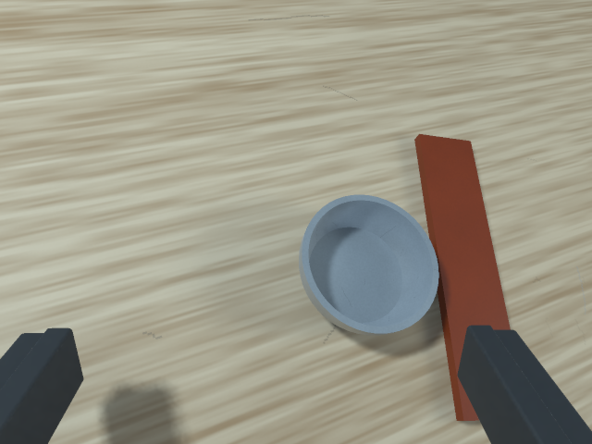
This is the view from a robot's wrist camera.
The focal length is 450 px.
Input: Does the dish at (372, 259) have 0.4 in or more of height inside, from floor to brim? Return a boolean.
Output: true
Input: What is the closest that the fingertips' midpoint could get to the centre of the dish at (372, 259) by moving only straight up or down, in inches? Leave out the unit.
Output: 2.3
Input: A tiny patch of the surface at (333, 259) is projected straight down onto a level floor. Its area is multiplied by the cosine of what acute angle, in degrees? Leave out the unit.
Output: 0
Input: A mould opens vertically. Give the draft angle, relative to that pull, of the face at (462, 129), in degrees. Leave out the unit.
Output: 90
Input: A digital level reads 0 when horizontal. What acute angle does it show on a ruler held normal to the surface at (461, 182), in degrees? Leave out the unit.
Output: 90
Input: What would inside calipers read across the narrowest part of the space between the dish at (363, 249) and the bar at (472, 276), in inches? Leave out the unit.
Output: 0.5
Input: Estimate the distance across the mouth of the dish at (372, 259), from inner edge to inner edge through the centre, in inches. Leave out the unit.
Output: 2.0
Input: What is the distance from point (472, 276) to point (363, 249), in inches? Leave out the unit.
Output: 2.0
